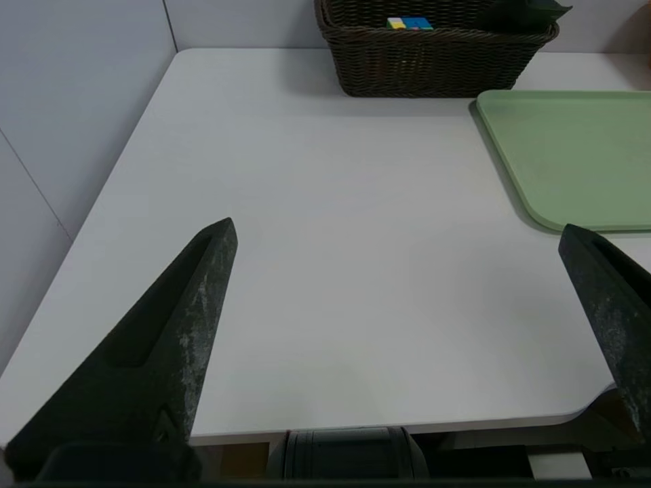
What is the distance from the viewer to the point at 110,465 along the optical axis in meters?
0.061

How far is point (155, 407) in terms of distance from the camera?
0.076 metres

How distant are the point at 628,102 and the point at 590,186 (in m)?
0.225

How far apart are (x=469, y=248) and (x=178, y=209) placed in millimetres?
277

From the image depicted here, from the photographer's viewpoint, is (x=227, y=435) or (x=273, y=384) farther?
(x=273, y=384)

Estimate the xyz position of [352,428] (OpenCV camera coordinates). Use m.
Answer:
(0.018, 0.118, 0.278)

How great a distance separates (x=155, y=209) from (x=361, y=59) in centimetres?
29.3

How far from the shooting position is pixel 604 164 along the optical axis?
465 millimetres

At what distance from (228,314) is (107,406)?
0.280 m

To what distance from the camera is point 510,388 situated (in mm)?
292

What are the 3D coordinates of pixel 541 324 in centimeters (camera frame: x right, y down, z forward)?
(16.9, 6.3, 32.6)

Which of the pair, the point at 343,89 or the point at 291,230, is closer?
the point at 291,230

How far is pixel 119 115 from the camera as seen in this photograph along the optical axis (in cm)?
52.5

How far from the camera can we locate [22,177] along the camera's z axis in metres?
0.364

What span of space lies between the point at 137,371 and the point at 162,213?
37.7cm

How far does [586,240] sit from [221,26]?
69.3 cm

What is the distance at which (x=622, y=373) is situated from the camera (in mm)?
88

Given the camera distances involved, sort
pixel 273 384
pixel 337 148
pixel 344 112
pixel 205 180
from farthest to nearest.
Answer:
pixel 344 112 → pixel 337 148 → pixel 205 180 → pixel 273 384

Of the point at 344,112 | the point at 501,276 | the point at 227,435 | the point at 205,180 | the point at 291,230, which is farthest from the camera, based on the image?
the point at 344,112

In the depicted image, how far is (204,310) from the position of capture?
0.327 ft

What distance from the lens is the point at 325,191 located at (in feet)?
1.462

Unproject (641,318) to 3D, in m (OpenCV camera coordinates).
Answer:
(0.062, 0.015, 0.081)

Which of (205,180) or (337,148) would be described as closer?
(205,180)
